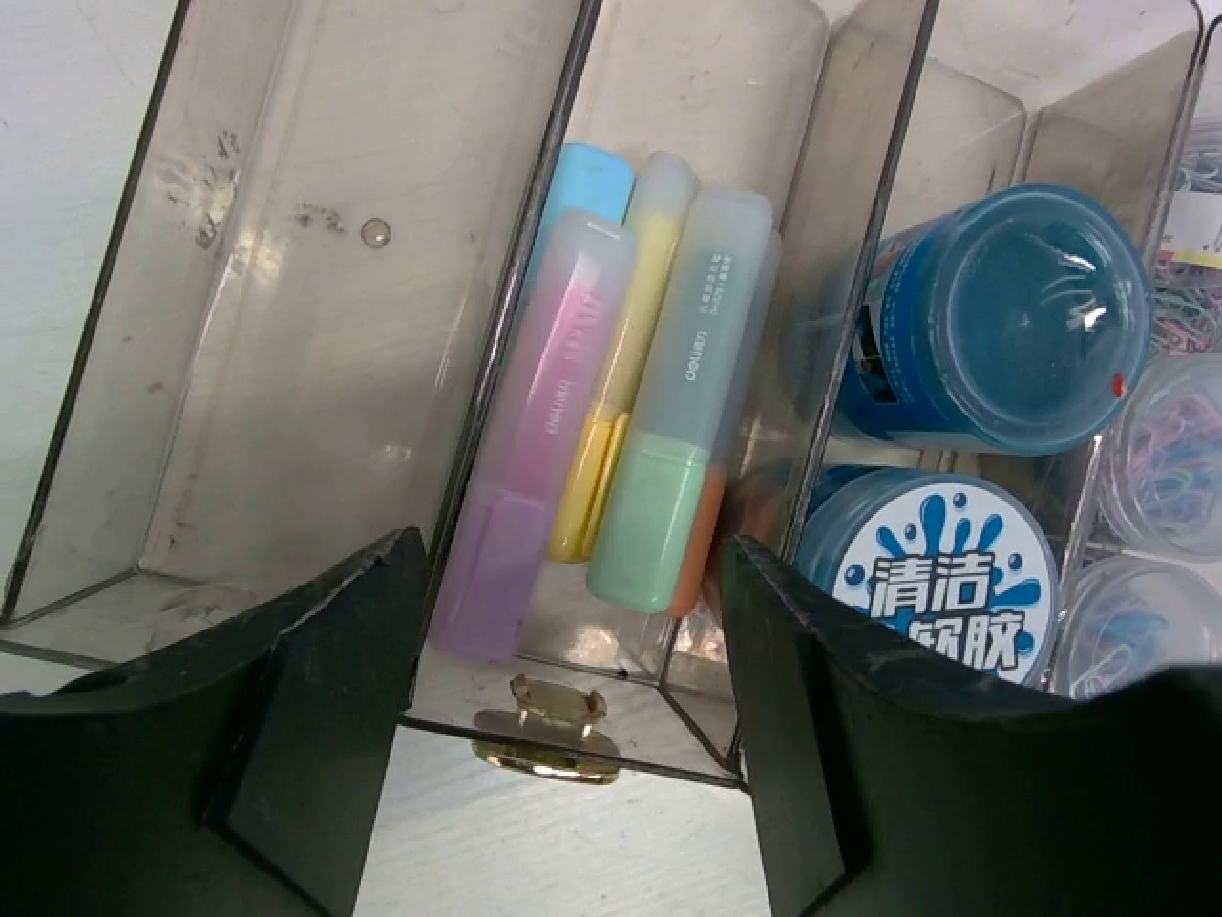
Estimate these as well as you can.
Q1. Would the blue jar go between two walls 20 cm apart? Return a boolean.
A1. True

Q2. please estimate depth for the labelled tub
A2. Around 17.2 cm.

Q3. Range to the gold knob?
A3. Around 17.1 cm.

